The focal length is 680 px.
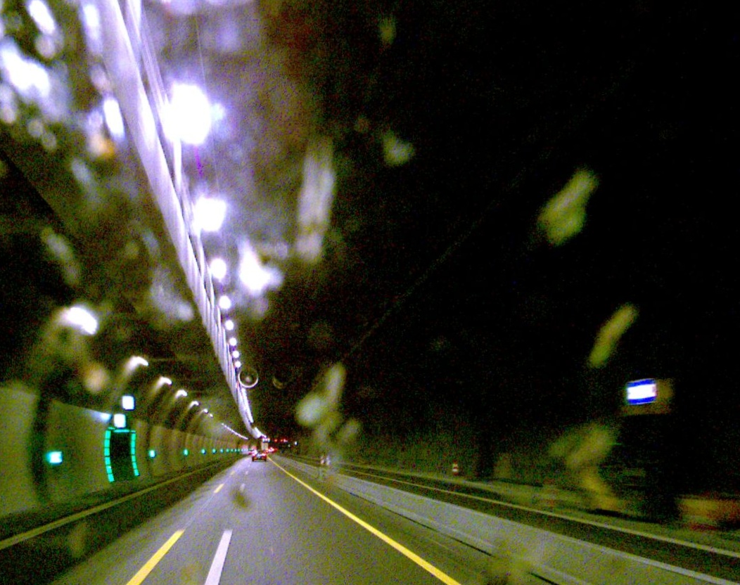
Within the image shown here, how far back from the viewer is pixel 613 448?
1541 centimetres

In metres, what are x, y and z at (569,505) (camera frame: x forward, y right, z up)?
(17.25, 4.77, -5.20)

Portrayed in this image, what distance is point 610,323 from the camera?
65.0 ft

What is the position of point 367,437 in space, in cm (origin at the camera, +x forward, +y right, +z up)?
(6416, -54, -1333)

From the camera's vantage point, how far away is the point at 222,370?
31.7 meters

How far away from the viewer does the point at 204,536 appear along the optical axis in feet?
35.5

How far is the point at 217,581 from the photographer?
7.08 m

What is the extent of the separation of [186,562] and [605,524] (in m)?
8.52

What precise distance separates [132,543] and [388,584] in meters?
4.96

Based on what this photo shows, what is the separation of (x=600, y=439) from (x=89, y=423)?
1682 cm

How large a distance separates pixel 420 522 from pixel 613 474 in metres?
4.57

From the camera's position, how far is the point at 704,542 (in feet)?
36.0

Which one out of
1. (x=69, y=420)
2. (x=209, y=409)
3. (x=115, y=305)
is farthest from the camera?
(x=209, y=409)

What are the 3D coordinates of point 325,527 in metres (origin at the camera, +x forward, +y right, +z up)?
(12.26, -0.86, -4.28)

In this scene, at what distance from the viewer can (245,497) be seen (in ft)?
65.6

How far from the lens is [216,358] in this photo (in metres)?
27.9

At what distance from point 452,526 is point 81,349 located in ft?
41.5

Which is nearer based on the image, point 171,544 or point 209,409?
point 171,544

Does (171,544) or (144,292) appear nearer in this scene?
(171,544)

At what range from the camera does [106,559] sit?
8.41m

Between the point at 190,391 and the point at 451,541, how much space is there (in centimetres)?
3631

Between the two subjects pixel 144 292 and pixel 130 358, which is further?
pixel 130 358

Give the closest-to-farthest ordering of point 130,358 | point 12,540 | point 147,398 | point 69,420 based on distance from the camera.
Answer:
point 12,540 < point 69,420 < point 130,358 < point 147,398
